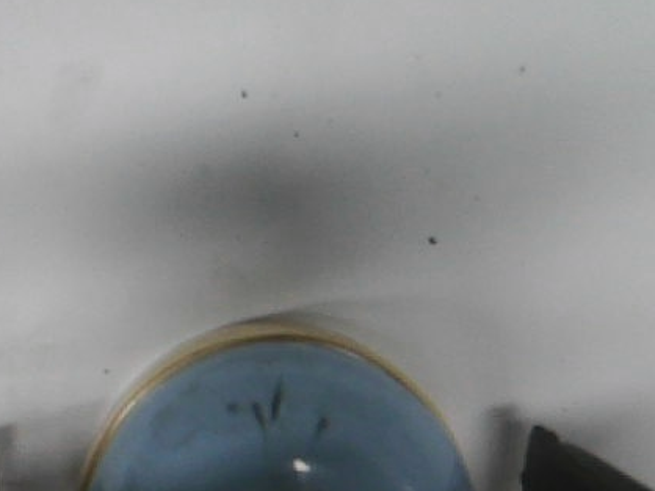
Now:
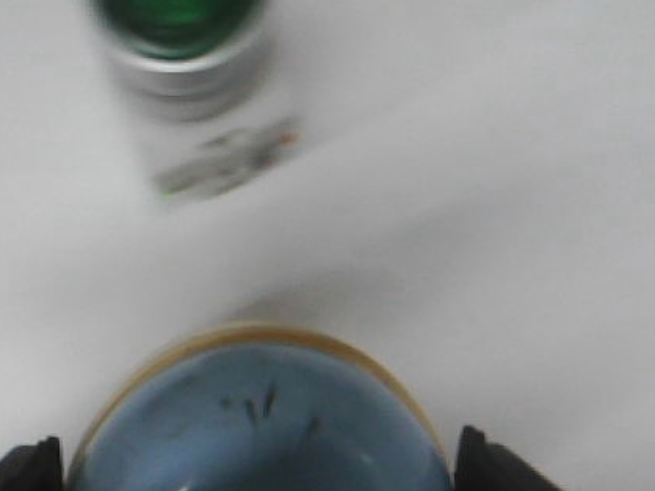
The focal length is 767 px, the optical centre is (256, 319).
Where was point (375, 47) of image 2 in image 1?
out of view
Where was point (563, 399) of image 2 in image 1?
out of view
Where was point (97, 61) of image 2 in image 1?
out of view
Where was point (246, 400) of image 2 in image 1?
moved
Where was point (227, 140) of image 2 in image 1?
out of view
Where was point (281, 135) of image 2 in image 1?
out of view
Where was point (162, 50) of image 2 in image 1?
out of view
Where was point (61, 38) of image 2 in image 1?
out of view
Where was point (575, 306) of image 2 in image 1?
out of view
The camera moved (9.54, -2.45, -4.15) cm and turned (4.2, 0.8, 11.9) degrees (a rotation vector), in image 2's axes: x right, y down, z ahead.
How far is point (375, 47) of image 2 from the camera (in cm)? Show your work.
Same point in image 1: out of view, so can't triangulate
Depth by eye: about 18.8 cm
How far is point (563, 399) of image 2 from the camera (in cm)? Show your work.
Same point in image 1: out of view, so can't triangulate
Depth by eye: about 18.4 cm
